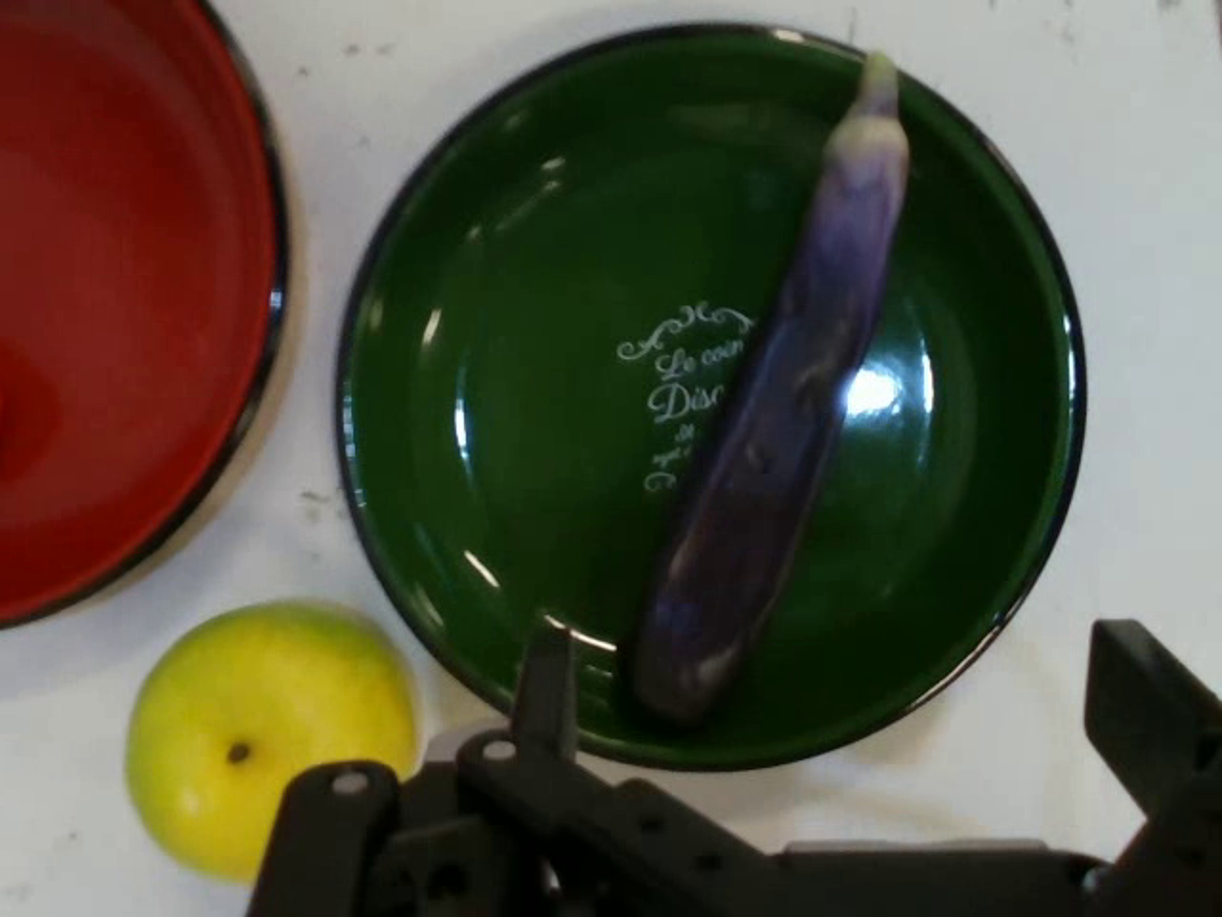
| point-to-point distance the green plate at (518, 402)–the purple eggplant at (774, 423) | 4 inches |
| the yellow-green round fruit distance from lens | 13 inches |
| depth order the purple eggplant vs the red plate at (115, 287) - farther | The red plate |
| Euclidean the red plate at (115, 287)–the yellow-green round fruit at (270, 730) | 7 inches |
